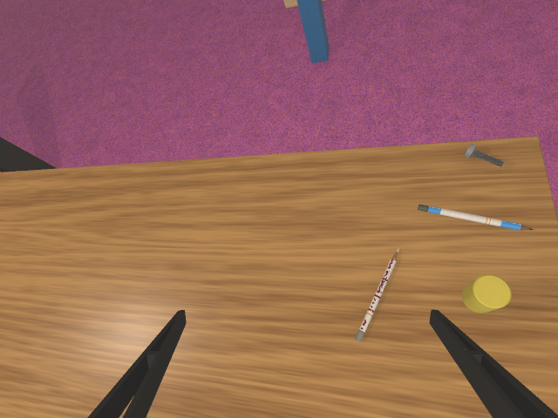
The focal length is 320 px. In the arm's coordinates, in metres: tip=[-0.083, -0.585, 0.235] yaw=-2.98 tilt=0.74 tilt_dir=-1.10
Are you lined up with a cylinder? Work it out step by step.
Cylinder: pixel (486, 293)
Where the gripper would land if lowered straight down: (353, 335)
Gap right in the image ≈ 0.142 m
Gap up in the image ≈ 0.037 m
Image right, in the arm's axes = (cos(yaw), sin(yaw)) = (cos(-2.98), sin(-2.98)) = (-0.987, -0.161)
Image up, in the arm's axes = (-sin(yaw), cos(yaw)) = (0.161, -0.987)
Move = gap right * image right + gap up * image up = 0.142 * (-0.987, -0.161) + 0.037 * (0.161, -0.987) = (-0.134, -0.059) m
Goal = tip + move = (-0.083, -0.585) + (-0.134, -0.059) = (-0.217, -0.644) m
Length of the move = sqrt((-0.134)^2 + (-0.059)^2) = 0.146 m
Lined up (within 0.02 m)? 0.146 >= 0.02, so no
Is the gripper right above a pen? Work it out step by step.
Pen: pixel (376, 298)
Where the gripper would land if lowered straight down: (353, 335)
Gap right in the image ≈ 0.032 m
Gap up in the image ≈ 0.043 m
Image right, in the arm's axes = (cos(yaw), sin(yaw)) = (cos(-2.98), sin(-2.98)) = (-0.987, -0.161)
Image up, in the arm's axes = (-sin(yaw), cos(yaw)) = (0.161, -0.987)
Move = gap right * image right + gap up * image up = 0.032 * (-0.987, -0.161) + 0.043 * (0.161, -0.987) = (-0.025, -0.048) m
Goal = tip + move = (-0.083, -0.585) + (-0.025, -0.048) = (-0.108, -0.633) m
Length of the move = sqrt((-0.025)^2 + (-0.048)^2) = 0.054 m
Lined up (within 0.02 m)? 0.054 >= 0.02, so no
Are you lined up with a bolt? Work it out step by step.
Bolt: pixel (482, 156)
Where the gripper would land if lowered straight down: (353, 335)
Gap right in the image ≈ 0.190 m
Gap up in the image ≈ 0.220 m
Image right, in the arm's axes = (cos(yaw), sin(yaw)) = (cos(-2.98), sin(-2.98)) = (-0.987, -0.161)
Image up, in the arm's axes = (-sin(yaw), cos(yaw)) = (0.161, -0.987)
Move = gap right * image right + gap up * image up = 0.190 * (-0.987, -0.161) + 0.220 * (0.161, -0.987) = (-0.152, -0.248) m
Goal = tip + move = (-0.083, -0.585) + (-0.152, -0.248) = (-0.235, -0.833) m
Length of the move = sqrt((-0.152)^2 + (-0.248)^2) = 0.291 m
Lined up (within 0.02 m)? 0.291 >= 0.02, so no
